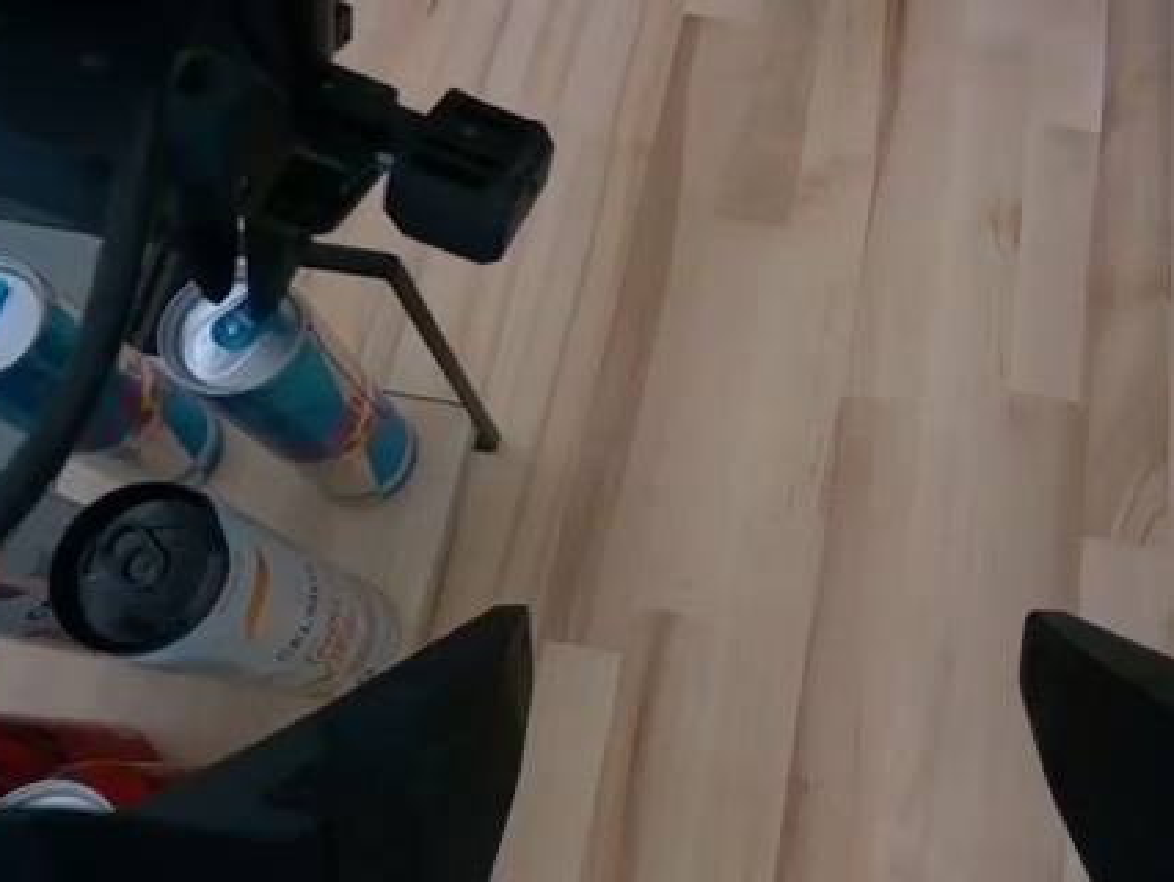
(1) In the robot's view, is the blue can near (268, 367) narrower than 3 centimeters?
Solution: no
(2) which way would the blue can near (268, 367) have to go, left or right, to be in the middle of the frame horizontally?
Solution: right
